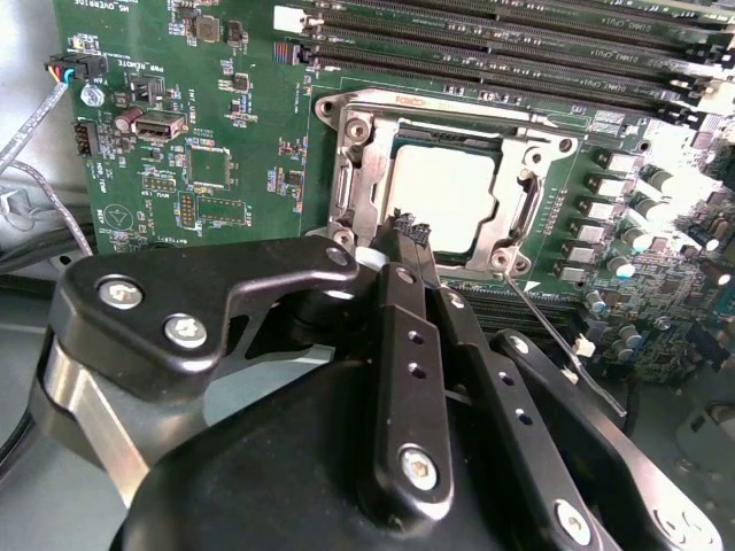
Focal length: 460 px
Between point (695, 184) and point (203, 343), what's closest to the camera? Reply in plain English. In the comparison between point (695, 184) and point (203, 343), the closer to the camera is point (203, 343).
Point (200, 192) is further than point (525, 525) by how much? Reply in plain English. The depth gap between point (525, 525) and the farther point (200, 192) is 4.9 inches.
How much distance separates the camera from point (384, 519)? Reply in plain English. Point (384, 519) lies at roughly 2.4 inches from the camera.
